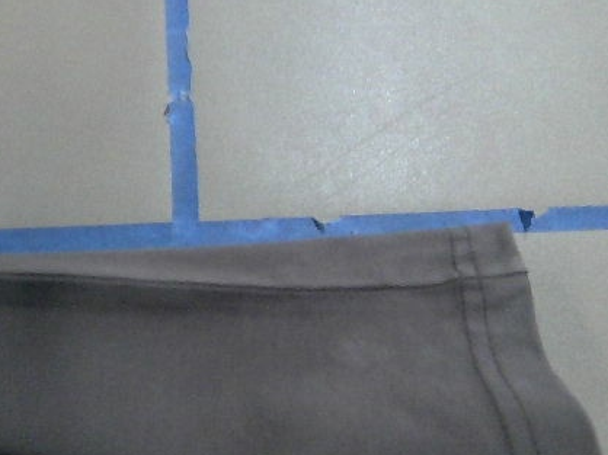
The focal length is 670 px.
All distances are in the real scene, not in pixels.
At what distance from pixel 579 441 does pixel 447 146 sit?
0.131 meters

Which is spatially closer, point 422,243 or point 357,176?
point 422,243

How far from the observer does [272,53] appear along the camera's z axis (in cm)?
28.5

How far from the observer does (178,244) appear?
0.245 meters

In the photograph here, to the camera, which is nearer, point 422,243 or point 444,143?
point 422,243

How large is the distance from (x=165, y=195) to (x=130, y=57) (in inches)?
2.60

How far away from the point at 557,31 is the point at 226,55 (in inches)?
5.71

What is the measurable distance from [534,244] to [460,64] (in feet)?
0.277

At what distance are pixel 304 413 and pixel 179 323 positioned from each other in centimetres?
4.9

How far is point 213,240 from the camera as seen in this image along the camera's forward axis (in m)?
0.248

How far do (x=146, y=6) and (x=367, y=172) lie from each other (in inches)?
4.74

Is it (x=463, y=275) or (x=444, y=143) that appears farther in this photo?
(x=444, y=143)

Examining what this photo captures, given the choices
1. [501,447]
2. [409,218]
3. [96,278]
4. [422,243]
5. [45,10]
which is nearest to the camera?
[501,447]

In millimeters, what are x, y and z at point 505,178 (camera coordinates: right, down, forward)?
(78, -19, 271)

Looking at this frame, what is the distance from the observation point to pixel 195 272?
22.0 centimetres

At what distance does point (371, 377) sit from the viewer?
0.208 m

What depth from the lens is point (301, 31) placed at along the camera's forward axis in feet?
0.956

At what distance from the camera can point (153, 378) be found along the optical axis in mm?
205

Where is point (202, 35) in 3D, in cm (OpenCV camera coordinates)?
(-4.3, -8.1, 28.5)

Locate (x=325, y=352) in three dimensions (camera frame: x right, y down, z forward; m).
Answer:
(0.007, 0.040, 0.216)

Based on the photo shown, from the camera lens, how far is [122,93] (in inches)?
10.57

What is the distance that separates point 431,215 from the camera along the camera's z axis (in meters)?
0.261

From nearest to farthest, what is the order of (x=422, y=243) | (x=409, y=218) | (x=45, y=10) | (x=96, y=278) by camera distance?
1. (x=96, y=278)
2. (x=422, y=243)
3. (x=409, y=218)
4. (x=45, y=10)
